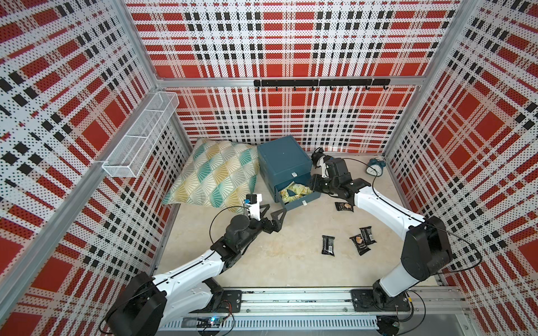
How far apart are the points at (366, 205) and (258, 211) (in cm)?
34.4
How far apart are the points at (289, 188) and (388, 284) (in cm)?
51.9
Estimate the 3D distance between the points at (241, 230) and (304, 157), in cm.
46.0
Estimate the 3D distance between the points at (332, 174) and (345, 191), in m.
0.082
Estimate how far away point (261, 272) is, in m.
0.820
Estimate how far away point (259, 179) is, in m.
1.119
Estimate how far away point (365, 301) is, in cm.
74.4
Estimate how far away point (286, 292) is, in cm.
78.2
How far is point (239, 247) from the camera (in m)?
0.660
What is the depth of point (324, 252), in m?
0.861
